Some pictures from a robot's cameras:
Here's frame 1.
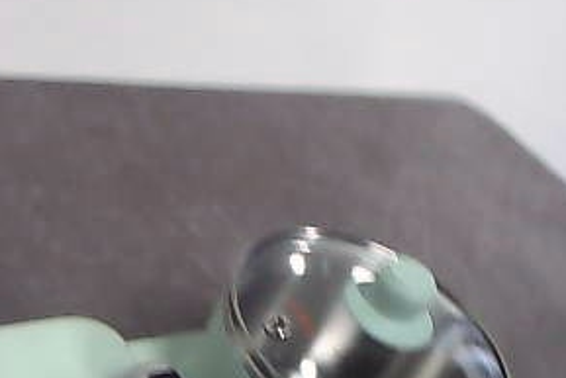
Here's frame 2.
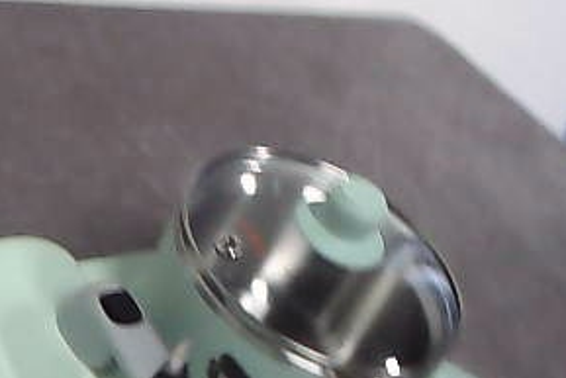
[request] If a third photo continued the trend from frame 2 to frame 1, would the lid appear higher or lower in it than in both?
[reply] Lower
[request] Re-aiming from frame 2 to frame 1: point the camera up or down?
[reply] Up
